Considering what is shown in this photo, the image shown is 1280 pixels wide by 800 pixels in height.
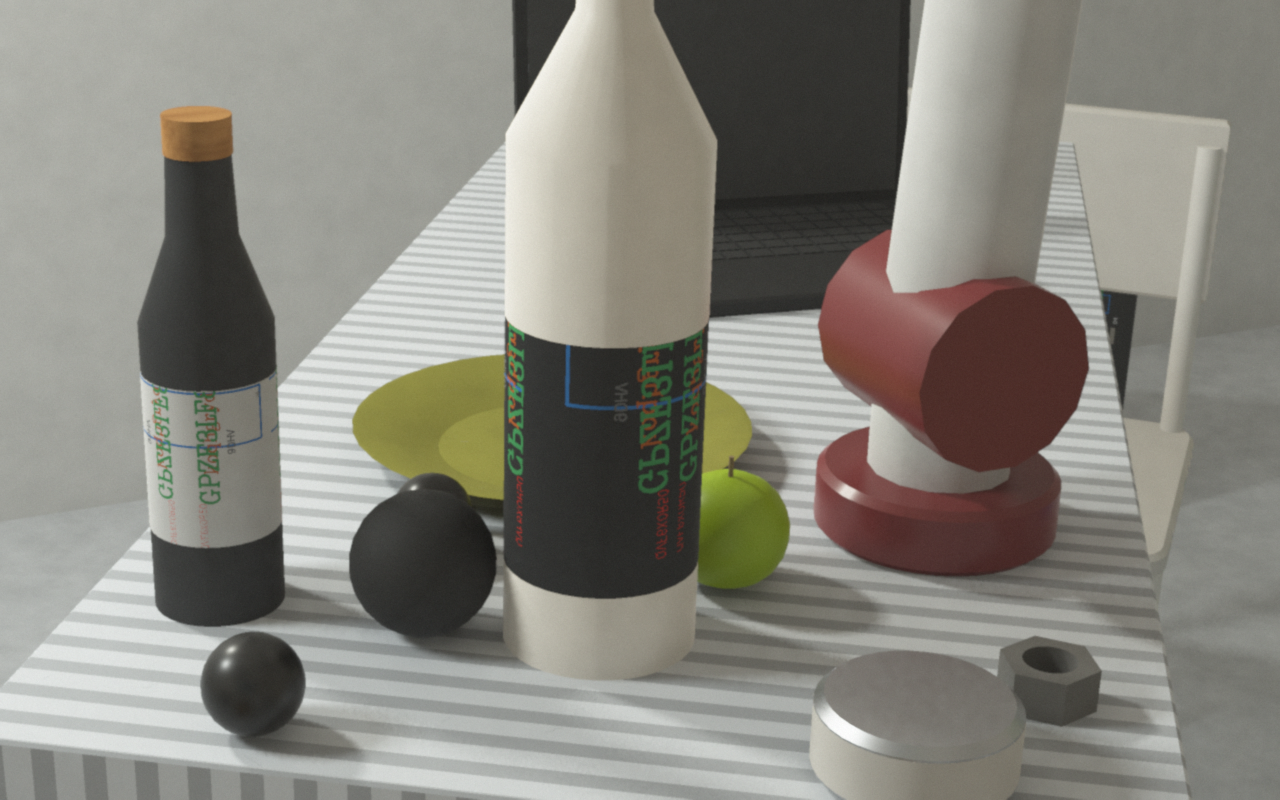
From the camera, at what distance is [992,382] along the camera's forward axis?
960mm

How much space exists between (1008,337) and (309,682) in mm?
362

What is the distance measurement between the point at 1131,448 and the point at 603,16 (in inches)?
69.23

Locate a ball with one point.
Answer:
[422,563]

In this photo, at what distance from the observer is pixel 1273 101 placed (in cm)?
410.7

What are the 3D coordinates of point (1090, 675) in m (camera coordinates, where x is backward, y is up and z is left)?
(-0.857, -0.117, -0.192)

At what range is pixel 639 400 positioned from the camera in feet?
2.742

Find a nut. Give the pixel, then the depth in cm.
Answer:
(1051, 679), 85.3 cm

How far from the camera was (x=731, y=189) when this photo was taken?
5.059ft

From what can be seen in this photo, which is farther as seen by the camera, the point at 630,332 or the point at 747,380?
the point at 747,380

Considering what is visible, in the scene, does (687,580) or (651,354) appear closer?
(651,354)

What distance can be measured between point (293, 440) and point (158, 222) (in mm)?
2141

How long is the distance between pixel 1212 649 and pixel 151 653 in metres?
2.318

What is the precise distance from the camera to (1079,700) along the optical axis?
858 mm

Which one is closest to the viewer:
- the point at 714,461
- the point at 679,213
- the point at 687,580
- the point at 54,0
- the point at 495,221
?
the point at 679,213

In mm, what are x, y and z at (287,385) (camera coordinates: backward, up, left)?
(-1203, 9, 211)

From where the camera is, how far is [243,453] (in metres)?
0.892

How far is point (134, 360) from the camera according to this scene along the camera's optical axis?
322.7 centimetres

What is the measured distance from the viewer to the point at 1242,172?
13.571 feet
